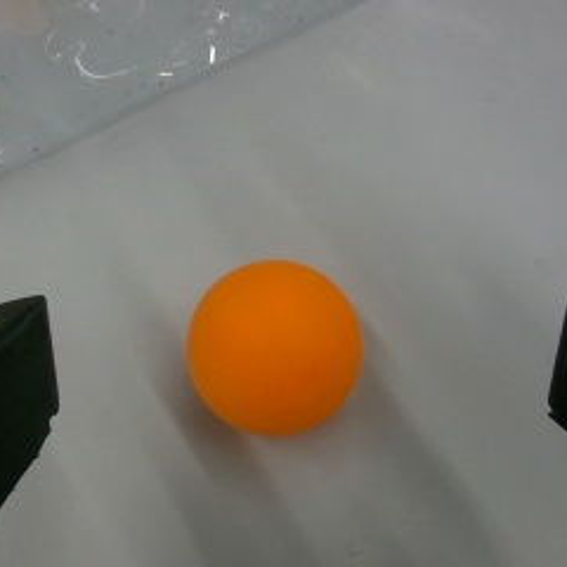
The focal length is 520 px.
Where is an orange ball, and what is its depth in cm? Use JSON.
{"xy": [275, 324], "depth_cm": 10.3}
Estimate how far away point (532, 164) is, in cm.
16.3
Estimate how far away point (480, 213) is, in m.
0.156
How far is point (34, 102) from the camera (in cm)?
17.3
